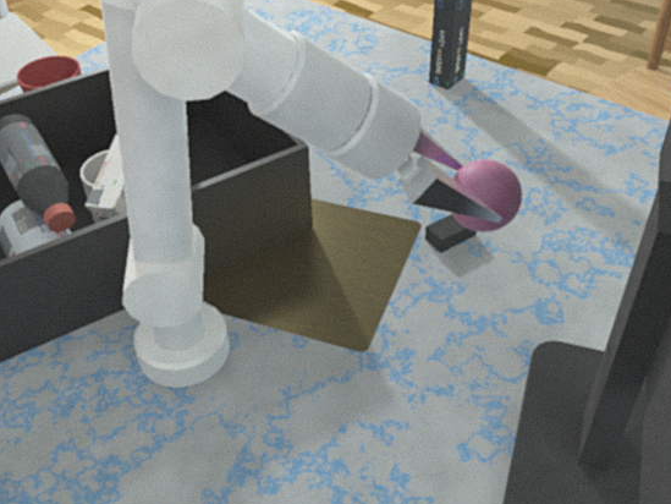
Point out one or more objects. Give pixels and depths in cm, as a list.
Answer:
- ball (490,192): 67.0 cm
- box (451,15): 108.0 cm
- block (447,234): 90.0 cm
- bottle (32,170): 83.0 cm

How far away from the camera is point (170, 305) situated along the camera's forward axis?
701mm

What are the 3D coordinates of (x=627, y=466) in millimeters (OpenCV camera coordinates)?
(251, 185, 694)

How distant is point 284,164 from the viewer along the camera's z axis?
2.810 ft

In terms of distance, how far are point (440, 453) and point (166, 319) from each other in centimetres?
27.6

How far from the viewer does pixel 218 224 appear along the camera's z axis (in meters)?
0.85

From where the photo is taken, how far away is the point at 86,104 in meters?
1.01

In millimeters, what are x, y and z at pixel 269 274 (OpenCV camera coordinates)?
(-75, 25, 886)

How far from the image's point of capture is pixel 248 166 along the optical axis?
836 millimetres

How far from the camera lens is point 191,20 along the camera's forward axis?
47.2cm

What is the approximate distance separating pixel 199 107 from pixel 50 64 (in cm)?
21.0

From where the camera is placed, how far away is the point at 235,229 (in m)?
0.87

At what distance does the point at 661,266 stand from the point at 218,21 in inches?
12.84

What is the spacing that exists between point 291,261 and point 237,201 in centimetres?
10.0

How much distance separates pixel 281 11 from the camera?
1.36m
